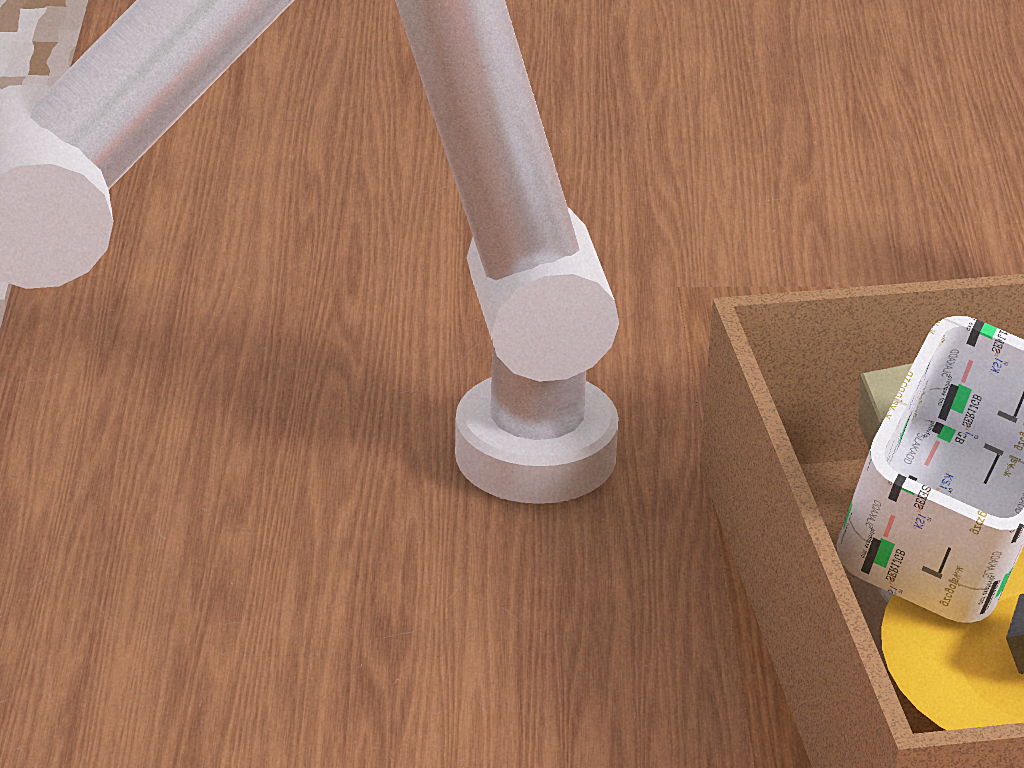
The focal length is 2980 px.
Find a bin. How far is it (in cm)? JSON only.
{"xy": [954, 455], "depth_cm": 161.3}
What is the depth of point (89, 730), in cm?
155.7
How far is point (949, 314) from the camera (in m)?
1.711
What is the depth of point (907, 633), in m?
1.547
